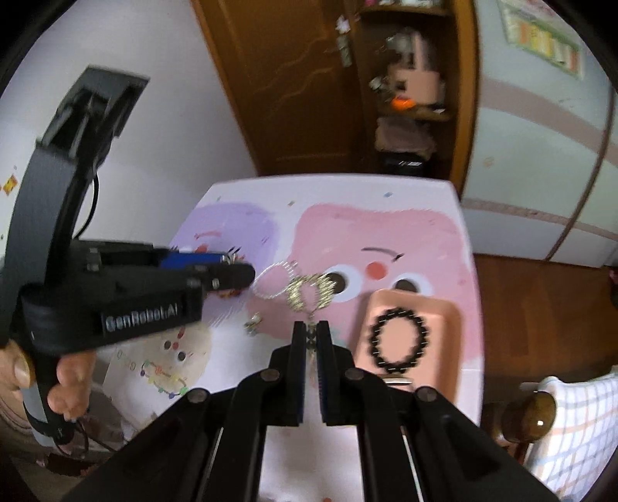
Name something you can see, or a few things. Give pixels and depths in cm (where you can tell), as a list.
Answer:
- pearl chain (311, 344)
- tray (450, 321): 28.0 cm
- black bead bracelet (398, 339)

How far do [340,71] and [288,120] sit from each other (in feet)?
1.576

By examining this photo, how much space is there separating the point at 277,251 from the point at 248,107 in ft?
4.491

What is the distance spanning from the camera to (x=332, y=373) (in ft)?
0.274

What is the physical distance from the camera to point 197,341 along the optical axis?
0.352 meters

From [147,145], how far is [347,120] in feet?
3.701

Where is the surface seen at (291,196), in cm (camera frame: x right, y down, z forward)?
(-4.3, -16.2, 53.1)

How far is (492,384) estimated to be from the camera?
0.681 metres

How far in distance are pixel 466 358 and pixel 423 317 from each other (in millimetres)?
89

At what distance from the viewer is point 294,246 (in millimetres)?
436

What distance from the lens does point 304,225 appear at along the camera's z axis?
0.464 meters

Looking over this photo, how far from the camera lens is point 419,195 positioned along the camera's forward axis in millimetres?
458

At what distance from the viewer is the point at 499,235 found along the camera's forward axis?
0.898m

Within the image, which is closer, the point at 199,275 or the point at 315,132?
the point at 199,275

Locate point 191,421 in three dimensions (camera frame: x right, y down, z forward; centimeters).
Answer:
(-3.6, 4.7, 5.4)

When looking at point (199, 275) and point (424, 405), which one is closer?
point (424, 405)

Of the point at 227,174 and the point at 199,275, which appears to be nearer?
the point at 199,275

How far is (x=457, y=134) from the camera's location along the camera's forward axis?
0.598 meters
